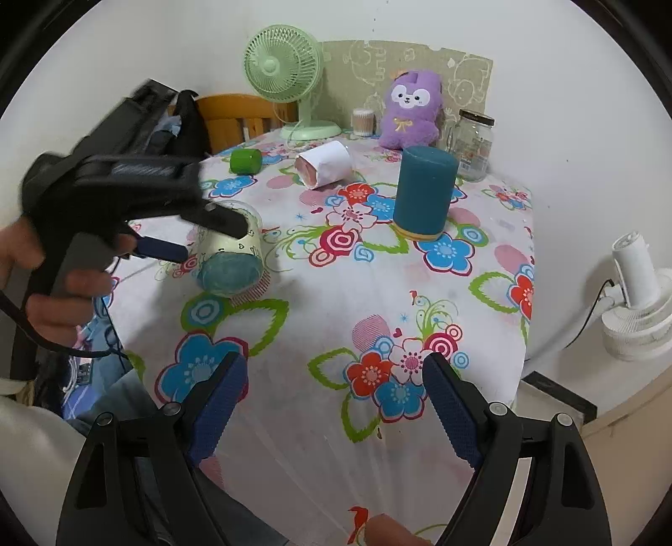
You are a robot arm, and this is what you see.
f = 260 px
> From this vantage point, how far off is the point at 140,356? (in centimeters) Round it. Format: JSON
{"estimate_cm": 20}
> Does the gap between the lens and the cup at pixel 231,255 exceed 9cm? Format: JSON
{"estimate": true}
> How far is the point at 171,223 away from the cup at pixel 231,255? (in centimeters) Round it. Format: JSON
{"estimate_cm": 24}
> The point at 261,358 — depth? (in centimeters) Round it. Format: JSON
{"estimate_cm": 20}
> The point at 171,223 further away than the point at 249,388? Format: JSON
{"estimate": true}
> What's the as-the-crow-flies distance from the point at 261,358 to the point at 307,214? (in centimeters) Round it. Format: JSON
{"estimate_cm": 21}
